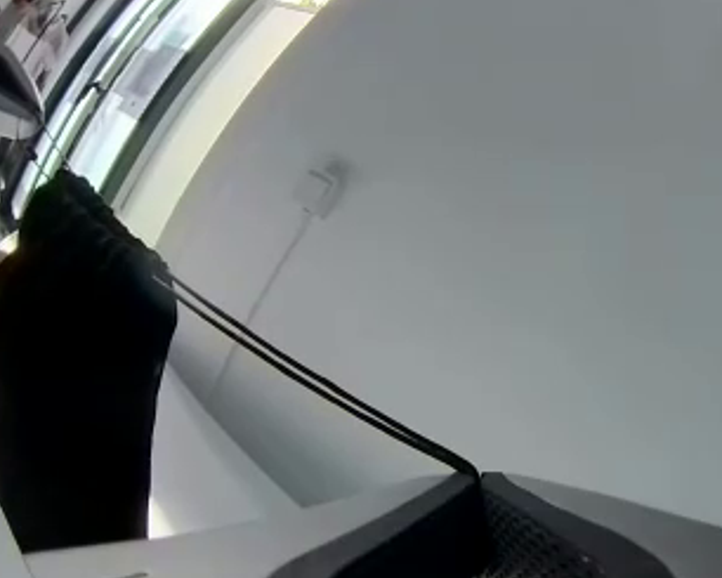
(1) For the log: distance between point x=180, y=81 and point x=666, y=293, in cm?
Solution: 212.8cm
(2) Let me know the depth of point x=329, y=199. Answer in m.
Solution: 0.792m
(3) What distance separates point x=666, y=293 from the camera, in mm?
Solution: 495mm
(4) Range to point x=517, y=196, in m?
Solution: 0.637m
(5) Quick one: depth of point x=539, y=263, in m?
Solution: 0.602m
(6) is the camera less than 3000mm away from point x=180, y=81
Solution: yes
